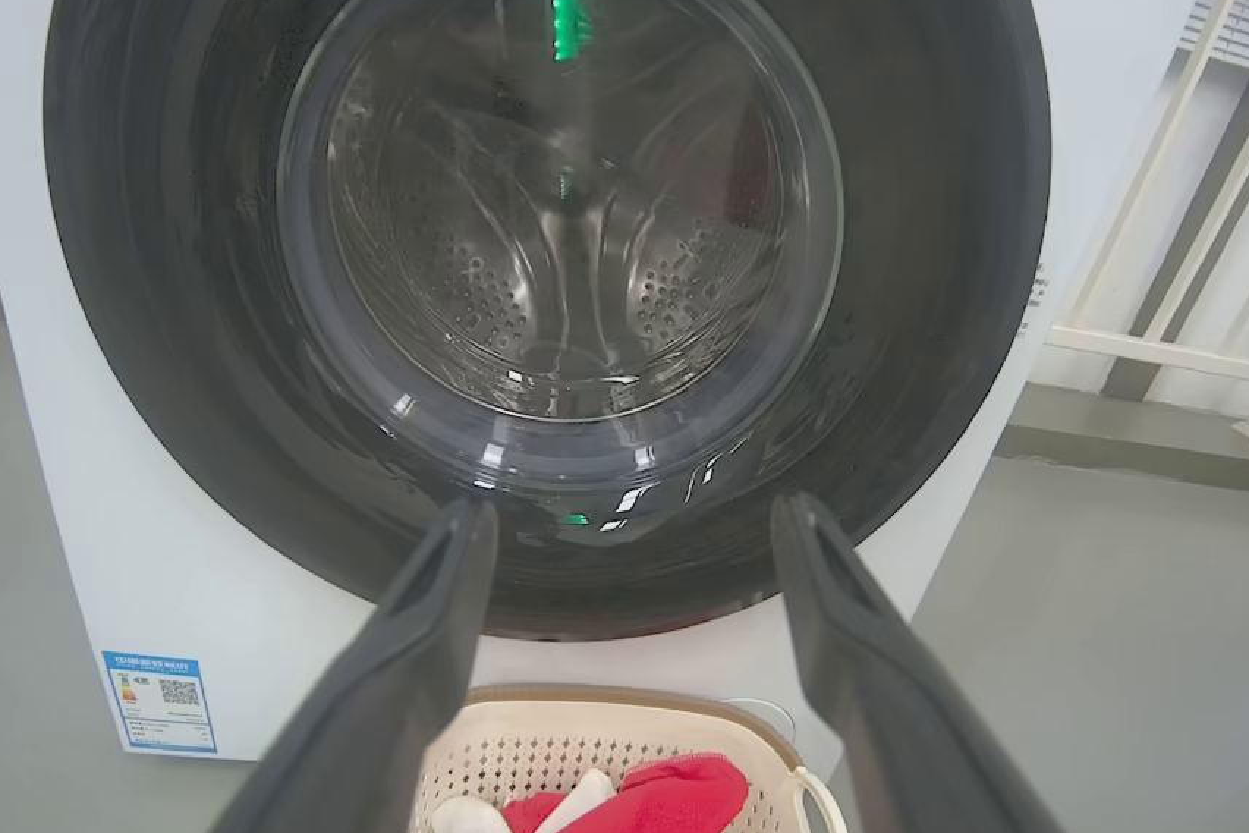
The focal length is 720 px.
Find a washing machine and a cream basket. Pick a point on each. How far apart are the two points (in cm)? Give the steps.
Washing machine: pixel (550, 200), depth ≈ 42.0 cm
Cream basket: pixel (524, 739), depth ≈ 52.8 cm
Difference in the image plane ≈ 37.2 cm
Depth difference = 52.8 − 42.0 = 10.8 cm
Total distance = √(difference in the image plane² + depth difference²) = √(37.2² + 10.8²) = 38.7 cm
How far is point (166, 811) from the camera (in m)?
0.53
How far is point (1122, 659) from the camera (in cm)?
88.4
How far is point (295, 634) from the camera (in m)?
0.50
